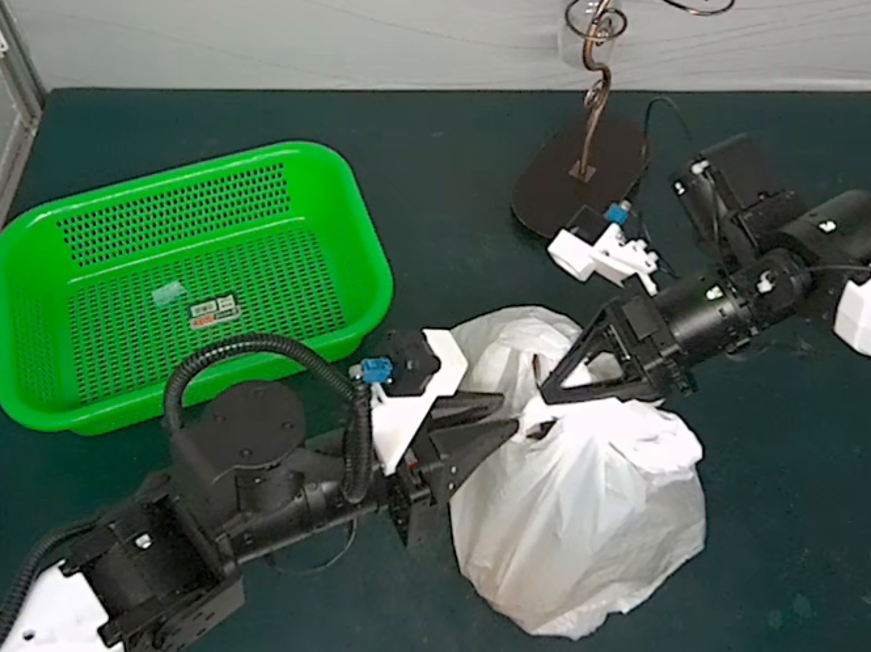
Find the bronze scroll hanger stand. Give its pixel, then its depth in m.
(584, 174), 1.131 m
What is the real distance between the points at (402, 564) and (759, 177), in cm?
48.3
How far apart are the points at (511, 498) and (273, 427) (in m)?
0.235
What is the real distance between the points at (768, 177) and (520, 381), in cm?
23.5
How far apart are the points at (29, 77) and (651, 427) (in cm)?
92.2
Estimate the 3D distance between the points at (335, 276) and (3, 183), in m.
0.465
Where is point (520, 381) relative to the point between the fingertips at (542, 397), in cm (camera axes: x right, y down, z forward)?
-1.4, -0.5, 3.0
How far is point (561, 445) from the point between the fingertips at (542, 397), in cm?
3.7
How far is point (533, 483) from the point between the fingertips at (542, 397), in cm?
6.2
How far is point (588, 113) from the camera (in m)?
1.074
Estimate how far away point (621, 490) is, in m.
0.662
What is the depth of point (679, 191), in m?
0.671
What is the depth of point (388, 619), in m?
0.833
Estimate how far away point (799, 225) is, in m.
0.590
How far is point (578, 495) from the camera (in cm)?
67.4
